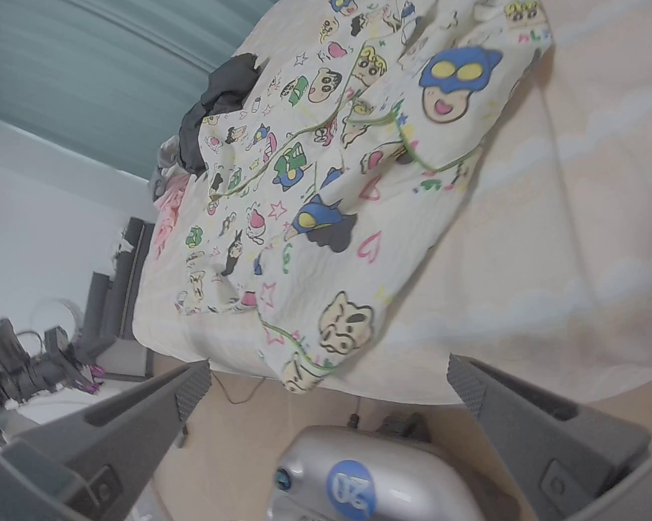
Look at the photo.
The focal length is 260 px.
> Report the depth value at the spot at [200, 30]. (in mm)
1105 mm
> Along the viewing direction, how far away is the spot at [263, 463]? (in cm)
84.4 cm
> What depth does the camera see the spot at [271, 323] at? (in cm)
21.1 cm
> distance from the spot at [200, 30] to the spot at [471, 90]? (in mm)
1851 mm
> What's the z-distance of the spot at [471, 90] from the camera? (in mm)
110 mm
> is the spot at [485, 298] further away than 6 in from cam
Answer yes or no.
No
